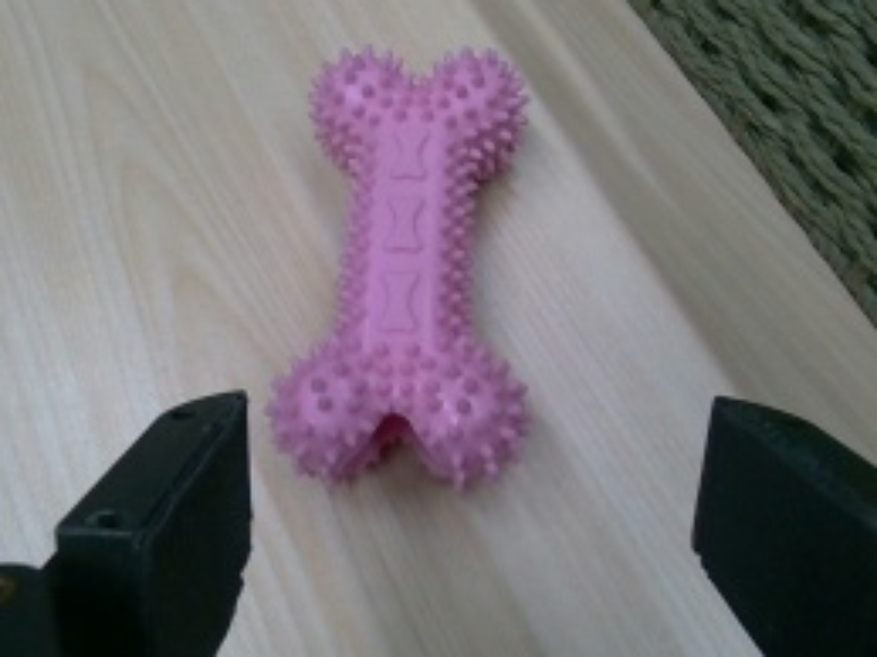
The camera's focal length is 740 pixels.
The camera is 17.8 cm above the tabletop.
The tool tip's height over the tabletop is 7.0 cm.
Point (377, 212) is 2.7 cm above the tabletop.
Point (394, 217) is 2.8 cm above the tabletop.
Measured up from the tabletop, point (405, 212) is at 2.8 cm.
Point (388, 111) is 2.6 cm above the tabletop.
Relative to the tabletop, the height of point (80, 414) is 0.0 cm.
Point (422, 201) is 2.7 cm above the tabletop.
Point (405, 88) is 2.6 cm above the tabletop.
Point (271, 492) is 0.0 cm above the tabletop.
